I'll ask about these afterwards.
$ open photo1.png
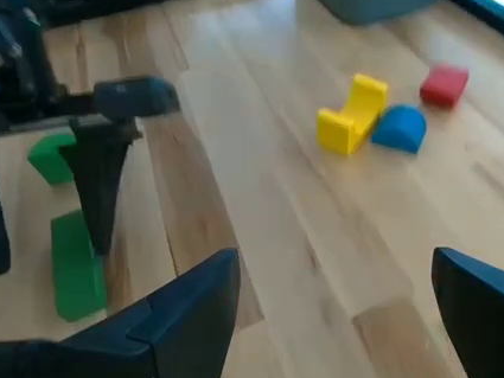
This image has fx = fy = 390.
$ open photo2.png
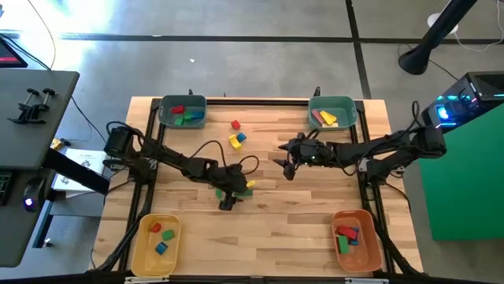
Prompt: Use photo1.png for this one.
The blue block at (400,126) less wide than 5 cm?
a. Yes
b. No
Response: a

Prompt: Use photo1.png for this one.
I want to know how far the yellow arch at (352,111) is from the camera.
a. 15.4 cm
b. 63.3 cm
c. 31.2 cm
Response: c

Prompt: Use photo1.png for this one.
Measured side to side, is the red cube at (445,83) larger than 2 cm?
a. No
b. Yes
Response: b

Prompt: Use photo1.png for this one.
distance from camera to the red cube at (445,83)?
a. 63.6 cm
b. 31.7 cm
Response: b

